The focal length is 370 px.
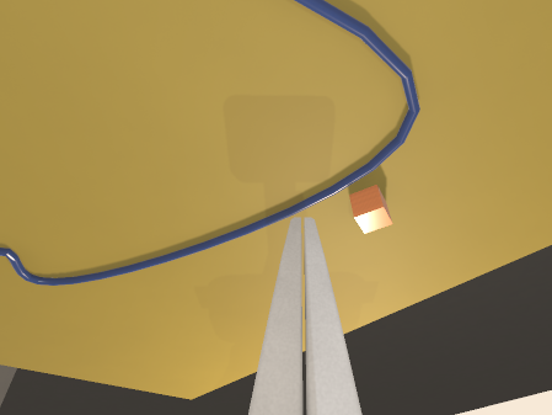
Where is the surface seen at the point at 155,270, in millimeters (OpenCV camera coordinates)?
(-88, 46, 282)

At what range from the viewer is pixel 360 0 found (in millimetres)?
141

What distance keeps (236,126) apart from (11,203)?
0.144 m

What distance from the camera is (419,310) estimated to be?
2.148 meters

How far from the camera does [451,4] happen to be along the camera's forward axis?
0.465 feet

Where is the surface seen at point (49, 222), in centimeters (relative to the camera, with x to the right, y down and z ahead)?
(-13.8, 0.8, 23.8)

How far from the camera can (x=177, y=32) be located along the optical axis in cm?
15.1

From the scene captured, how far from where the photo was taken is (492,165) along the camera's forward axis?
0.684 ft

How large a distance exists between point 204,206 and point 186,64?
0.092 m

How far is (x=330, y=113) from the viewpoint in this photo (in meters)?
0.181

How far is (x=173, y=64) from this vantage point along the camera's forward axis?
161 millimetres

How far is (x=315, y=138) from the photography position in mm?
192

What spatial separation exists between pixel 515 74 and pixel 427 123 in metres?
0.045
